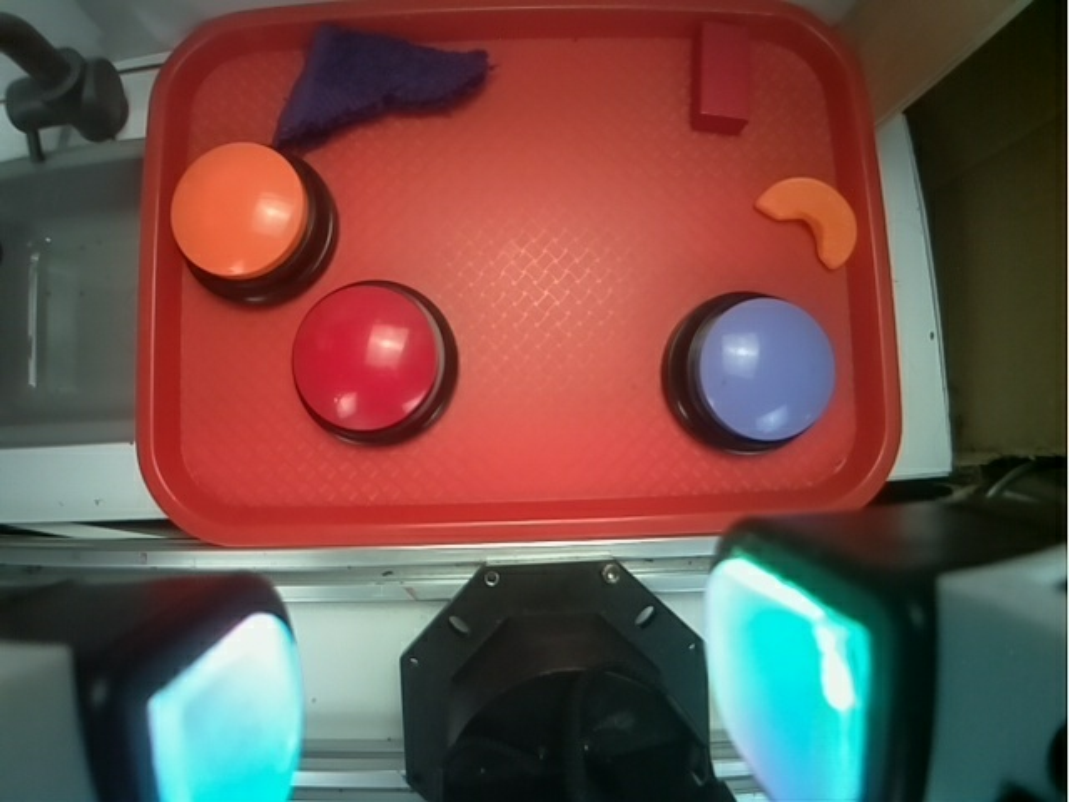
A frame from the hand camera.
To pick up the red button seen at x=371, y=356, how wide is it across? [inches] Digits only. 3.1
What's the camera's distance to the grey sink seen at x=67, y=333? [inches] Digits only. 11.8
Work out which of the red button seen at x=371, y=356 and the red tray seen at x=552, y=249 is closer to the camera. red button
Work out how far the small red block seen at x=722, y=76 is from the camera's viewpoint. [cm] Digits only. 30.0
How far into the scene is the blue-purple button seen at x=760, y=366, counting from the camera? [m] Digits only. 0.266
